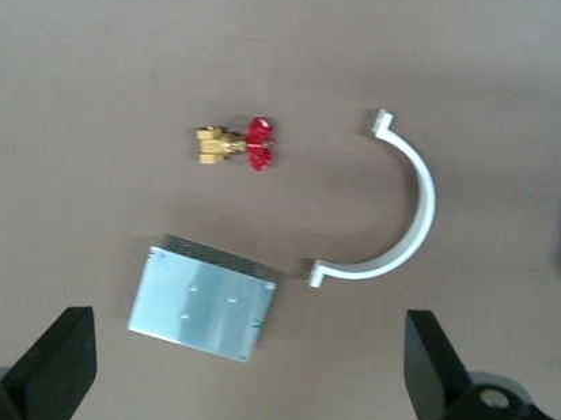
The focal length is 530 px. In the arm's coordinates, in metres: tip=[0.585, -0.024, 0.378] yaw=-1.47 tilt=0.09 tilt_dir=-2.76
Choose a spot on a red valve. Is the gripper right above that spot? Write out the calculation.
Red valve: pixel (258, 140)
Spot straight below the gripper: (262, 141)
Offset right in the picture ≈ -0.004 m
Offset up in the picture ≈ 0.000 m
Picture right, in the arm's axes = (cos(yaw), sin(yaw)) = (cos(-1.47), sin(-1.47)) = (0.101, -0.995)
Picture up, in the arm's axes = (-sin(yaw), cos(yaw)) = (0.995, 0.101)
Move = offset right · picture right + offset up · picture up = -0.004 · (0.101, -0.995) + 0.000 · (0.995, 0.101) = (0.000, 0.004) m
Target = tip + move = (0.585, -0.024) + (0.000, 0.004) = (0.585, -0.020) m
Distance to move = √(0.000² + 0.004²) = 0.004 m
Lined up (within 0.02 m)? 0.004 < 0.02, so yes
